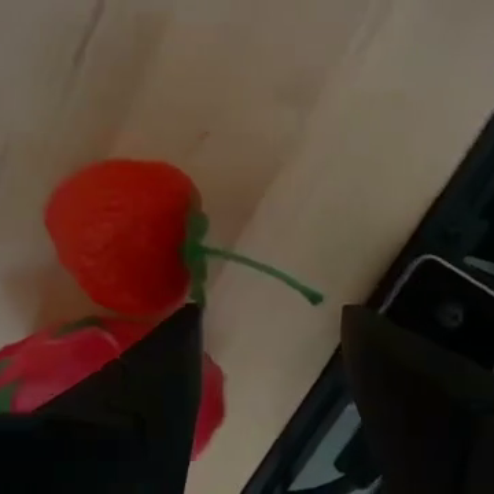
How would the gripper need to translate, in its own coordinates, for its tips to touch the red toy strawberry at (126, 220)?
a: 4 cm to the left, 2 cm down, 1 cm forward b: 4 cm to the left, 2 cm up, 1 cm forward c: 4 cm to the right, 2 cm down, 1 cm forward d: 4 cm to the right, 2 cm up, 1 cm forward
b
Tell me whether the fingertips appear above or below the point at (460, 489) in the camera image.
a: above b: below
a
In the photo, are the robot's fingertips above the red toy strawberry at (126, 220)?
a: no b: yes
a
